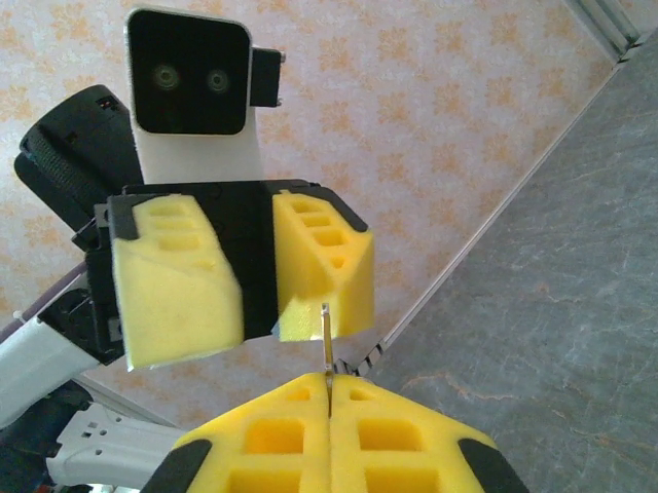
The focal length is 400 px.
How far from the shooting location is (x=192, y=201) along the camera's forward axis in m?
0.13

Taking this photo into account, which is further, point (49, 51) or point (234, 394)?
point (234, 394)

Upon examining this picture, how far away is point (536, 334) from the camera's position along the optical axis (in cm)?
42.2

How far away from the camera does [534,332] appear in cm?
42.6

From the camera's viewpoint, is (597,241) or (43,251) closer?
(597,241)

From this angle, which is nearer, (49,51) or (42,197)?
(42,197)

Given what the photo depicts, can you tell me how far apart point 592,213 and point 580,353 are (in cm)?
18.2

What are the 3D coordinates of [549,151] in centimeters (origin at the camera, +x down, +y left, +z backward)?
(-14.3, -33.7, -62.1)

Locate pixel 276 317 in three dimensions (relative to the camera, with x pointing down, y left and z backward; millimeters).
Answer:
(31, 24, -167)

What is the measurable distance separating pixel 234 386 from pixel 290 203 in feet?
2.18

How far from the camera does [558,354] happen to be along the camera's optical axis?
1.266 feet

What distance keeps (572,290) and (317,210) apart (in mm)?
380

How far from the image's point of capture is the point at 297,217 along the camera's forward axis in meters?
0.14

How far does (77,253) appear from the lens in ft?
2.02

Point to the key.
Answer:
[327, 344]

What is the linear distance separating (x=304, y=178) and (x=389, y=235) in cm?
17.7

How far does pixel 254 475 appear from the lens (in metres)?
0.06

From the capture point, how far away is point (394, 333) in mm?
690
